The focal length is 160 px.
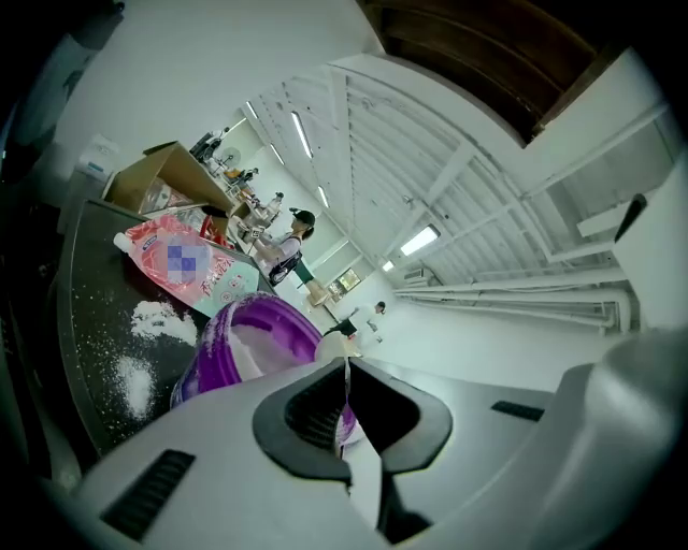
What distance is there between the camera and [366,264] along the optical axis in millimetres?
5001

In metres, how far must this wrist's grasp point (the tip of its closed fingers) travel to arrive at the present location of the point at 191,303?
0.28

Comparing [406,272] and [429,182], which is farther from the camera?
[406,272]

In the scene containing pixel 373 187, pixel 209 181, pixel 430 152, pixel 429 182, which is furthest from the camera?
pixel 373 187

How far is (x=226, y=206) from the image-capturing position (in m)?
0.80

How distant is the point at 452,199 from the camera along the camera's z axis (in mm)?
1561

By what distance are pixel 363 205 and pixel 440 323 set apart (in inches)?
125.24

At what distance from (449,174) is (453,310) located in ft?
7.48

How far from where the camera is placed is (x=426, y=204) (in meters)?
1.71

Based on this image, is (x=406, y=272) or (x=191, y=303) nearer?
(x=191, y=303)

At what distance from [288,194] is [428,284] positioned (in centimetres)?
465.5

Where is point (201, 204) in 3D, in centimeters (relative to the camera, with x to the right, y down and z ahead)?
(-74.0, -38.8, 65.1)

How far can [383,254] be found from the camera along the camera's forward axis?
181.61 inches

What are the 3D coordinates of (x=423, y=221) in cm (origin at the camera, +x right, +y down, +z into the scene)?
(123.8, -86.1, 224.8)

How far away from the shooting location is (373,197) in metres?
3.17

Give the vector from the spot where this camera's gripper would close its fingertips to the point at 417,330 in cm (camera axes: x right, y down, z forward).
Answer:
(148.8, 98.6, 283.8)

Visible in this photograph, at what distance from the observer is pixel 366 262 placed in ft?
16.44

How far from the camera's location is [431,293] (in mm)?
2987

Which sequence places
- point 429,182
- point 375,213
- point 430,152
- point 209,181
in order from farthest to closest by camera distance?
1. point 375,213
2. point 429,182
3. point 430,152
4. point 209,181

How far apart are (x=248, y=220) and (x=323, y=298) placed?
306.7cm

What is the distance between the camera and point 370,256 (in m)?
4.96

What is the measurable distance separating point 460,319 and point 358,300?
3.13 meters

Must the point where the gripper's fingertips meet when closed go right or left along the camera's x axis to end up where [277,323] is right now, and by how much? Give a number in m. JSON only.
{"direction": "left", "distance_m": 0.095}

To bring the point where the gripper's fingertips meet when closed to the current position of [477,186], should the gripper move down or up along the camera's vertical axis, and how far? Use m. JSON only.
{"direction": "up", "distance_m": 0.935}

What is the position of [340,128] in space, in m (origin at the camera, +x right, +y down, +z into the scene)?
(-0.026, -2.326, 1.978)

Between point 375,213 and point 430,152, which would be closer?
point 430,152

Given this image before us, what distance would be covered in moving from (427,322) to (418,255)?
134.3cm
